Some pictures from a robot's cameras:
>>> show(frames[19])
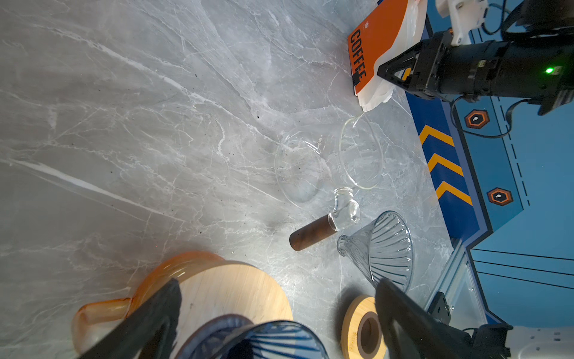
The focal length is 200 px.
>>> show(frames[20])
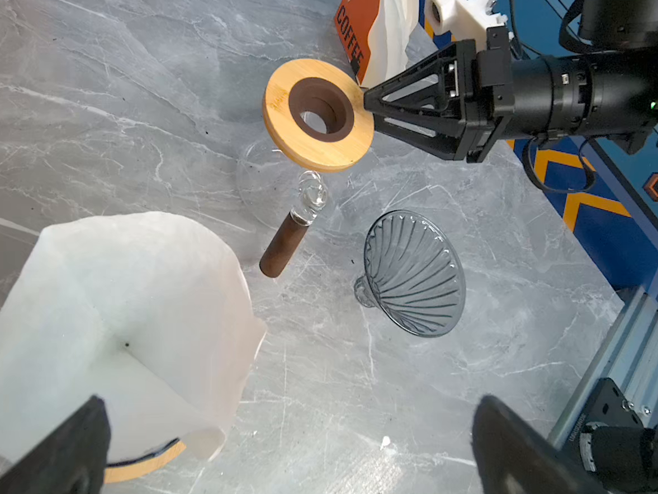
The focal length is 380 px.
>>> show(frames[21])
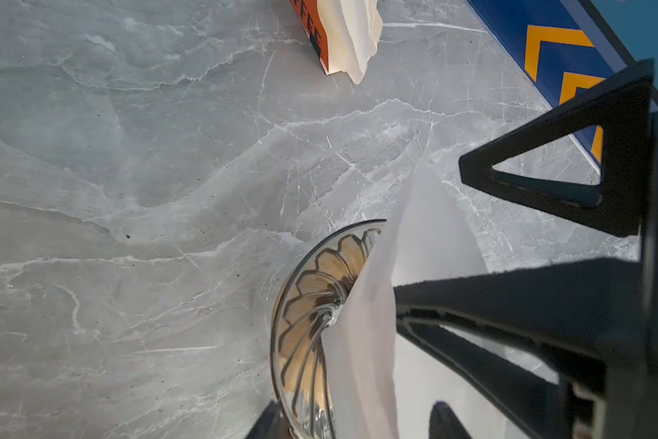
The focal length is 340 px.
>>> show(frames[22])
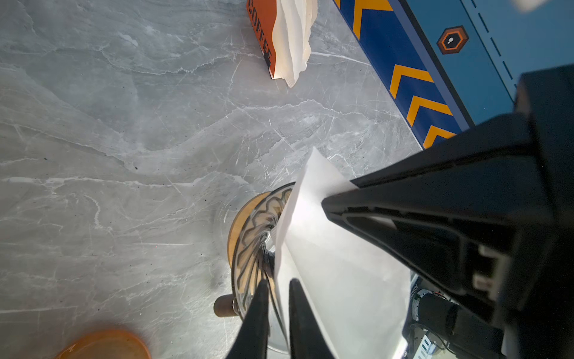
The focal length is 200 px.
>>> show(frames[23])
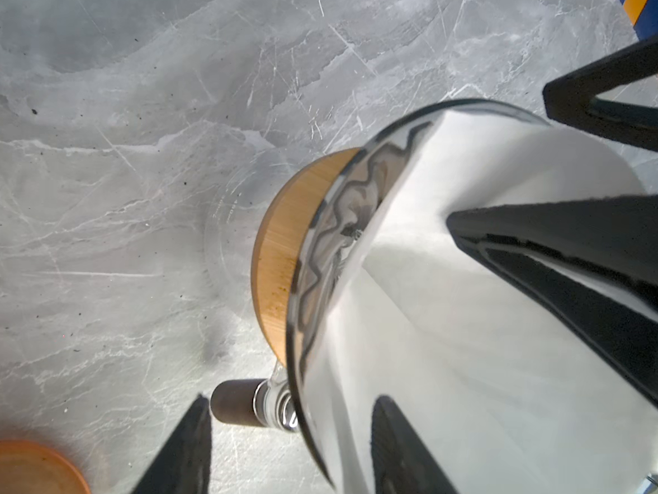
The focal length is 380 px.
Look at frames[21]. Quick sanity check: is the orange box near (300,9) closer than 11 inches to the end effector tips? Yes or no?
no
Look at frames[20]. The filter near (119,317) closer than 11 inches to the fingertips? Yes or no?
yes
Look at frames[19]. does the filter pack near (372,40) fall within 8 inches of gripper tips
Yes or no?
no
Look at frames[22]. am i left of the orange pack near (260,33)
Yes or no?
no
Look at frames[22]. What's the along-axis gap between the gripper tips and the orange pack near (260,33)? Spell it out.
thirteen inches
